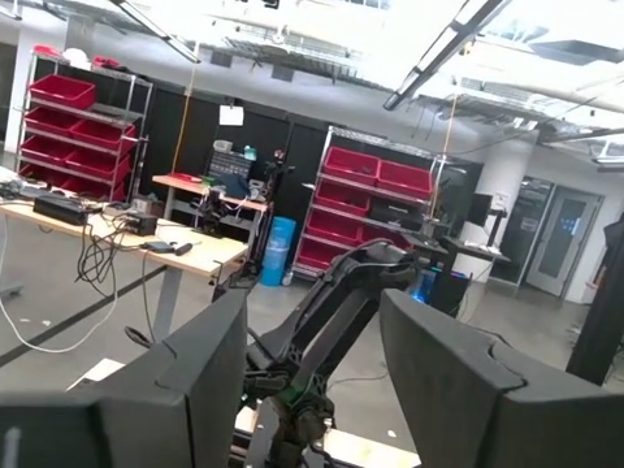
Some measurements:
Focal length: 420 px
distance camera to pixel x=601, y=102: 425.0 centimetres.
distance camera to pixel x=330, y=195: 468.2 centimetres.
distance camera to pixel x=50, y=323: 252.9 centimetres.
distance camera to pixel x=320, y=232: 465.6 centimetres.
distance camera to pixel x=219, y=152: 489.4 centimetres.
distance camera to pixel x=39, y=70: 457.4 centimetres.
